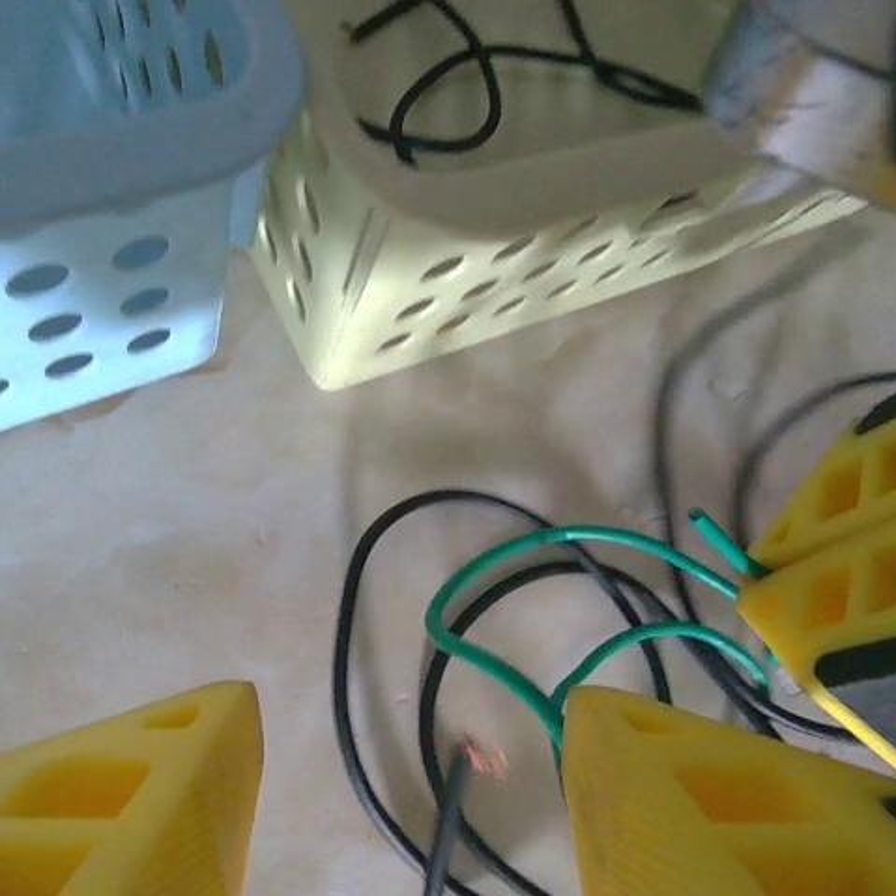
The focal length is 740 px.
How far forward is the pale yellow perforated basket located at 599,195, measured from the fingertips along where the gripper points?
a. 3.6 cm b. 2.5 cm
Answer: a.
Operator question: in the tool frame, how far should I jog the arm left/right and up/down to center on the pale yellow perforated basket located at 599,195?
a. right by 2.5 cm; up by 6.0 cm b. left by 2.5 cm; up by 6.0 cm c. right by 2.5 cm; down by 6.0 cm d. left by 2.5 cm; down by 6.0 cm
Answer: a.
